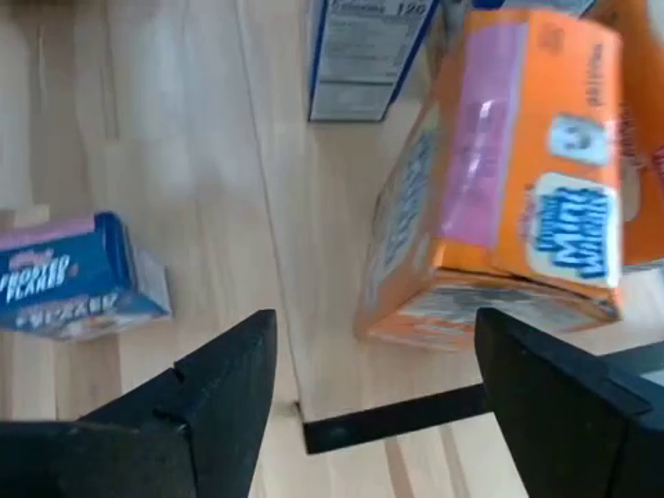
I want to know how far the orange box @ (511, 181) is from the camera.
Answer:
9.3 centimeters
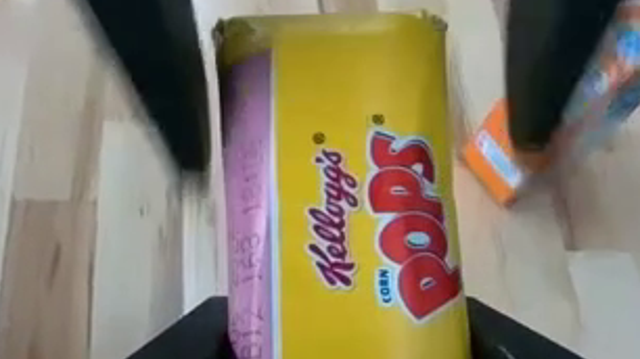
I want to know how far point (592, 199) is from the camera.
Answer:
42.8 centimeters
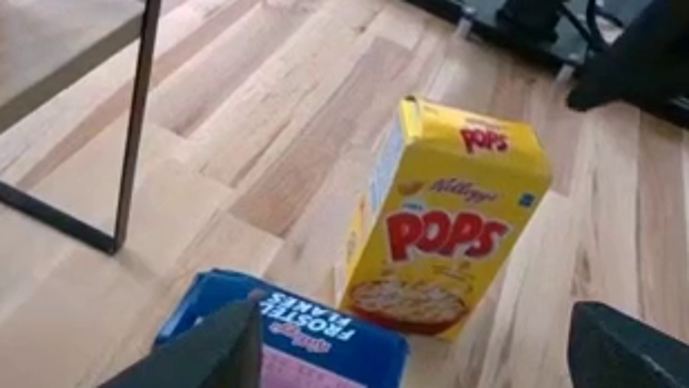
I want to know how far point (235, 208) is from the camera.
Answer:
43.7 centimeters
